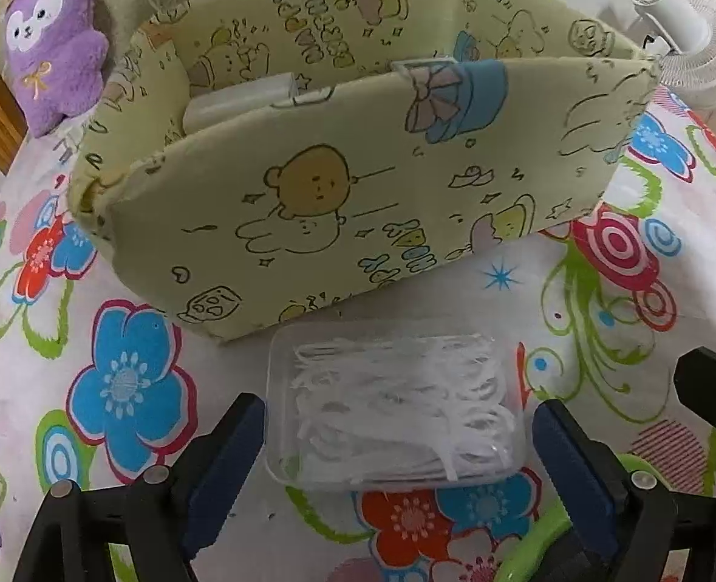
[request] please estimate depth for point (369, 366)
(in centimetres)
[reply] Approximately 13.6 centimetres.
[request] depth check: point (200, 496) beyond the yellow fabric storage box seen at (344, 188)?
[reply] No.
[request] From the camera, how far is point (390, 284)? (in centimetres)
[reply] Approximately 16.2 centimetres.
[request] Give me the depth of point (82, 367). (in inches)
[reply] Approximately 6.2 inches.
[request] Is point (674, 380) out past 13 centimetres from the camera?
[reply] No.
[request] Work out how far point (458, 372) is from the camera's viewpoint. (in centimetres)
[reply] Approximately 12.5 centimetres.
